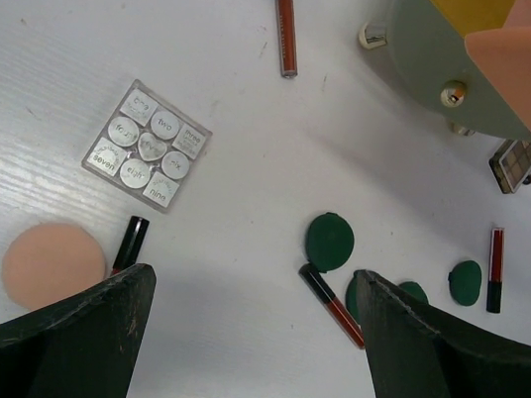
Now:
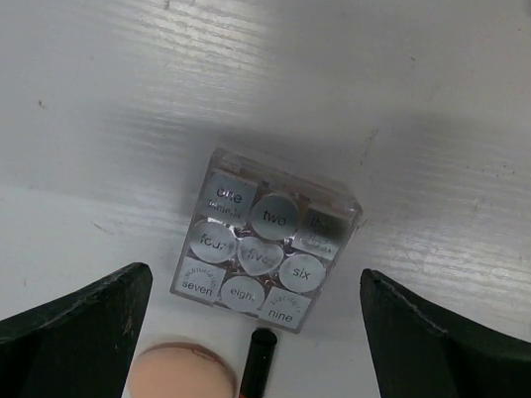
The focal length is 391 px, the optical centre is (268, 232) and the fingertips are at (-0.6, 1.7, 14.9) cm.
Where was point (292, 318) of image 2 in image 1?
[165, 198]
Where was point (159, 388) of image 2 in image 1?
[35, 263]
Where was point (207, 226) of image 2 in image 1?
[123, 119]
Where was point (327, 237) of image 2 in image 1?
[193, 144]
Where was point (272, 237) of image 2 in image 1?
[161, 136]
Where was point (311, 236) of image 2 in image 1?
[184, 141]
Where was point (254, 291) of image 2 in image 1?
[143, 172]
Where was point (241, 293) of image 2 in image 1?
[134, 172]
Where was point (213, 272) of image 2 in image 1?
[118, 152]
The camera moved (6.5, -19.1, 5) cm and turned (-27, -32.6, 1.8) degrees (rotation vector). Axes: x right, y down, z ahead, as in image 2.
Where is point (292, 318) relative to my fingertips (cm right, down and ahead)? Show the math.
In image 1: (165, 198)
Lens distortion: small
With the camera's turn undone = (165, 198) rotated by (27, 32.6, -1.8) degrees = (396, -20)
Parallax in y = -20 - 318 = -338 px
Pixels from centre = -20 - 232 = -252 px
Depth = (focal length · move down - pixels from centre · move ahead) / parallax = (391 · (-19.1) - (-252) · 5) / (-338) = (-7468.1 - (-1260)) / (-338) = -6208.1 / (-338) = 18.4 cm
Right of the camera = (x - centre x) · depth / focal length = (292 - 268) · 18.4 / 391 = 1.1 cm
Down from the camera = (y - centre y) · depth / focal length = (318 - 232) · 18.4 / 391 = 4.0 cm
From the fingertips = (right, down, depth) - fingertips = (1.1, 4.0, 18.4) - (-0.6, 1.7, 14.9) = (1.7, 2.3, 3.5) cm
Is that point where the fingertips would close? no
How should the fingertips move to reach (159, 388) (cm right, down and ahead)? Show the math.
In image 1: (35, 263)
Lens distortion: small
With the camera's turn undone = (35, 263) rotated by (27, 32.6, -1.8) degrees = (275, 78)
Parallax in y = 78 - 388 = -310 px
Pixels from centre = 78 - 232 = -154 px
Depth = (focal length · move down - pixels from centre · move ahead) / parallax = (391 · (-19.1) - (-154) · 5) / (-310) = (-7468.1 - (-770)) / (-310) = -6698.1 / (-310) = 21.6 cm
Right of the camera = (x - centre x) · depth / focal length = (159 - 268) · 21.6 / 391 = -6.0 cm
Down from the camera = (y - centre y) · depth / focal length = (388 - 232) · 21.6 / 391 = 8.6 cm
From the fingertips = (right, down, depth) - fingertips = (-6.0, 8.6, 21.6) - (-0.6, 1.7, 14.9) = (-5.4, 6.9, 6.7) cm
Is that point where the fingertips would close? no
